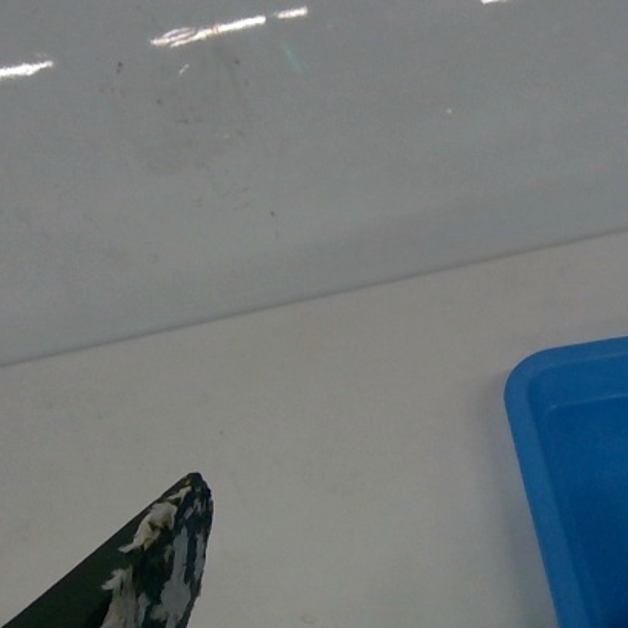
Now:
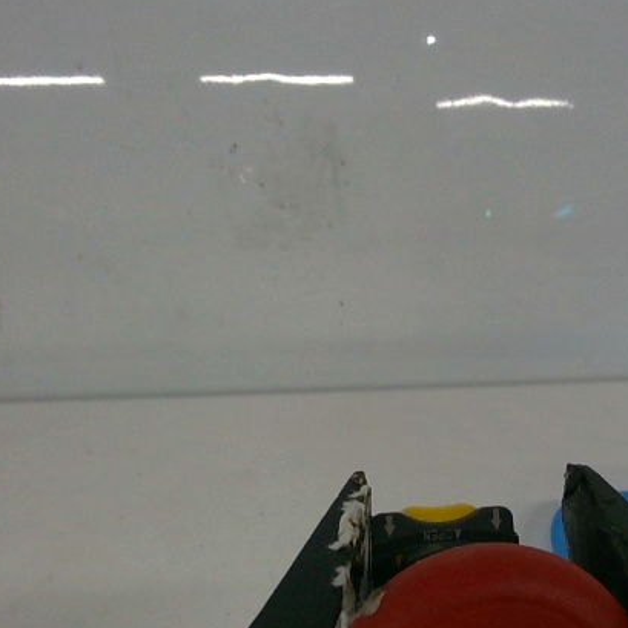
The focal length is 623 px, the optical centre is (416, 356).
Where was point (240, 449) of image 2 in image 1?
[196, 377]
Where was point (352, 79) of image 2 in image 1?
out of view
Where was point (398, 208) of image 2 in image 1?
[306, 100]
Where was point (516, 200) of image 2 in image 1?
[428, 69]
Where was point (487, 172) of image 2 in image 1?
[390, 43]
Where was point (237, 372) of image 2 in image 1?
[186, 305]
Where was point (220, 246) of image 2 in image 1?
[134, 176]
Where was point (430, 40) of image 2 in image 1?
out of view
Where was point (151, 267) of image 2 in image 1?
[71, 212]
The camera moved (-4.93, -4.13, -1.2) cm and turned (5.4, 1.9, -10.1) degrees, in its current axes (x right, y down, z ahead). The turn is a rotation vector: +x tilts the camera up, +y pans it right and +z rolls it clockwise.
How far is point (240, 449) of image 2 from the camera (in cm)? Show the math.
Match in image 1: (196, 377)
Lens distortion: small
Corrected for the turn = (196, 377) rotated by (-5.4, -1.9, 10.1) degrees = (166, 395)
Parallax in x = 166 − 240 = -74 px
Pixels from centre = 166 − 416 = -250 px
Depth = (focal length × move right − pixels from centre × move ahead) ÷ parallax = (623 × (-4.93) − (-250) × (-1.2)) ÷ (-74) = (-3071.39 − 300) ÷ (-74) = -3371.39 ÷ (-74) = 45.6 cm
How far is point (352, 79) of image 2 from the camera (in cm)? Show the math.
Match in image 1: out of view, so can't triangulate
Depth by eye ≈ 41.7 cm
